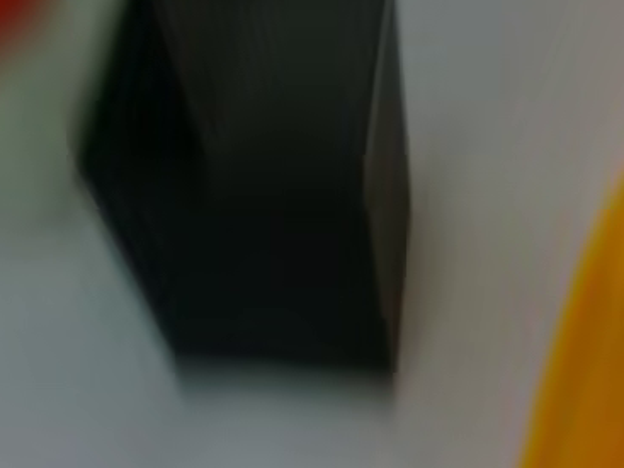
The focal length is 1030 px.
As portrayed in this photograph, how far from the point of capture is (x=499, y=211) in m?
0.345

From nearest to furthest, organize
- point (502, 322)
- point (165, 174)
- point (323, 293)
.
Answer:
point (165, 174) → point (323, 293) → point (502, 322)

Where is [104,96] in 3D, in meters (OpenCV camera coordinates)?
(-0.051, -0.034, 0.250)

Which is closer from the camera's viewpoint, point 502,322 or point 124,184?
point 124,184

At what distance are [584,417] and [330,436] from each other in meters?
0.099

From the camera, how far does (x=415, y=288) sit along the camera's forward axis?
335 mm

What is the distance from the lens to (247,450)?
0.317 m

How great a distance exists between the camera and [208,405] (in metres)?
0.326

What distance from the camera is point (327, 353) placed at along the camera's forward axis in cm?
31.3

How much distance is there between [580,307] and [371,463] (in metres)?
0.111

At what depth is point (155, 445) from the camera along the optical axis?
1.056 ft

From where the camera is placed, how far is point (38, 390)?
1.106 ft

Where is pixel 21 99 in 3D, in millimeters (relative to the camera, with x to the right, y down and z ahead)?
(-111, -51, 391)

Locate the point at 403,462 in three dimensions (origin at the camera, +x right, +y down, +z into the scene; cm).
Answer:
(2.7, 6.7, 30.8)

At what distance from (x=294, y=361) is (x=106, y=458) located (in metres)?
0.065

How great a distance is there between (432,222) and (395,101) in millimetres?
69

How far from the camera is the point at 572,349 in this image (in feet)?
0.739

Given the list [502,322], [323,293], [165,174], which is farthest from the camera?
[502,322]

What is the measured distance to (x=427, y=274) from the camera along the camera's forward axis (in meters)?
0.337

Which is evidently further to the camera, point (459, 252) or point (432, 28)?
point (432, 28)

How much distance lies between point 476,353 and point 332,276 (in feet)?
0.226

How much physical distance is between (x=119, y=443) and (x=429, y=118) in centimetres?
15.5
